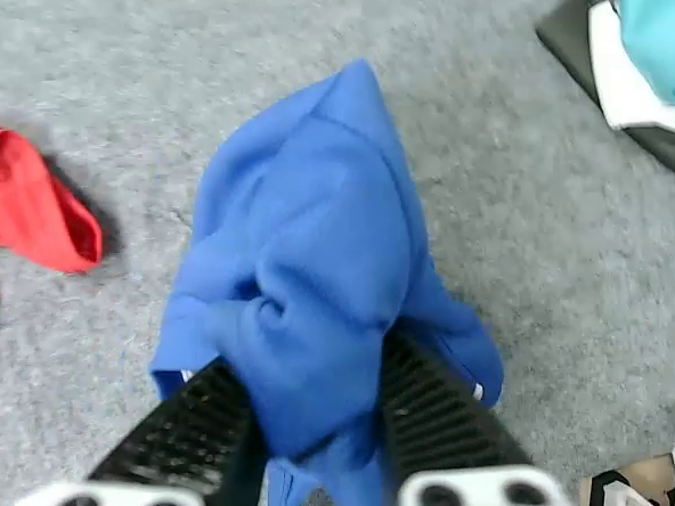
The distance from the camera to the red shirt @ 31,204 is 31.4 cm.
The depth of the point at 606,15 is 32.6 cm.
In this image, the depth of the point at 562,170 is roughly 34.2 cm.
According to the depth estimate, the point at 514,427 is 31.2 cm from the camera.
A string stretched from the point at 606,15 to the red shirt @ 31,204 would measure 37.4 cm.
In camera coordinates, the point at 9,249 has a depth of 34.0 cm.
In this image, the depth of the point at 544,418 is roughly 31.2 cm.
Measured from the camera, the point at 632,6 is 30.7 cm away.
